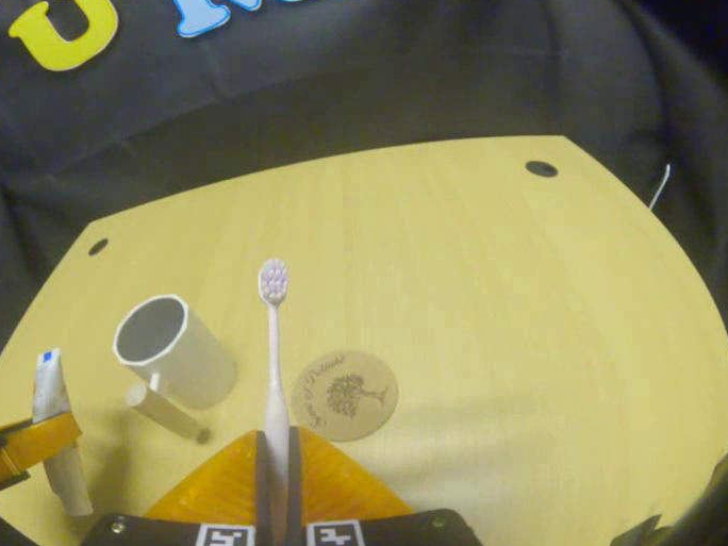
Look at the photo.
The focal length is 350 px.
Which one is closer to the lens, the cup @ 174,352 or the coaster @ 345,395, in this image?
The cup
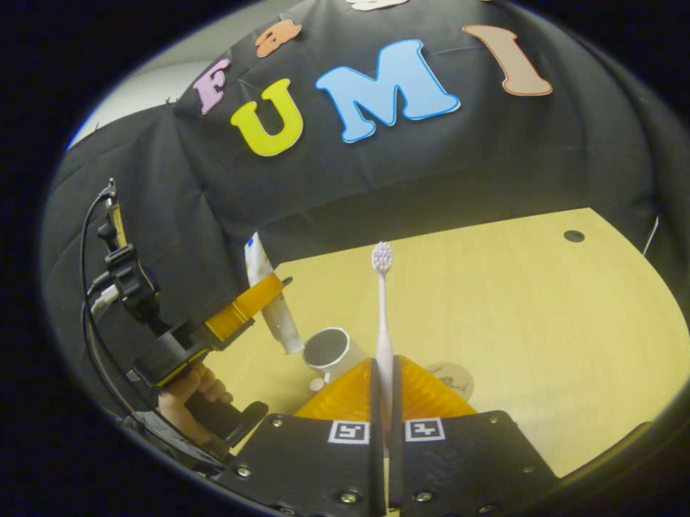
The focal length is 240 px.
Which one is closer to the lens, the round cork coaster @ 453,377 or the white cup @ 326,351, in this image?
The round cork coaster
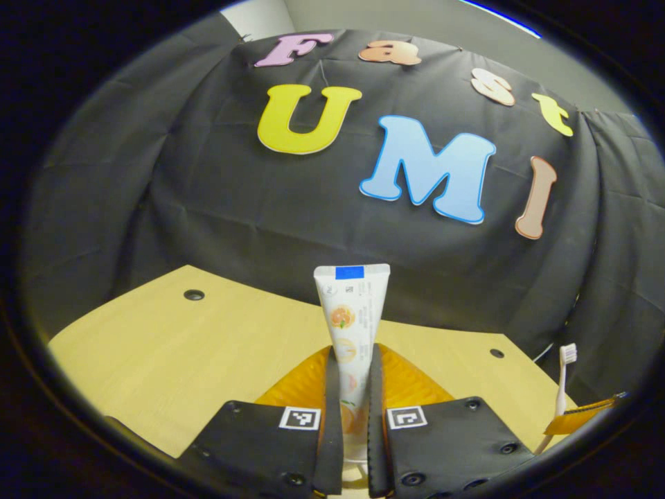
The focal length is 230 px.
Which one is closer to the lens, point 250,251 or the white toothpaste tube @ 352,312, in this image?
The white toothpaste tube @ 352,312
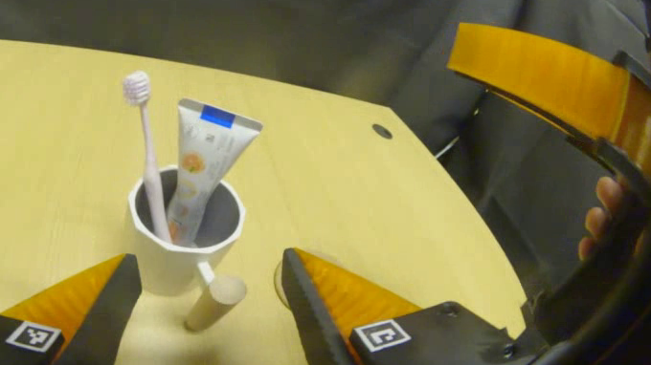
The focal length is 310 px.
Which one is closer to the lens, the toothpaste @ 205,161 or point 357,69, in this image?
The toothpaste @ 205,161
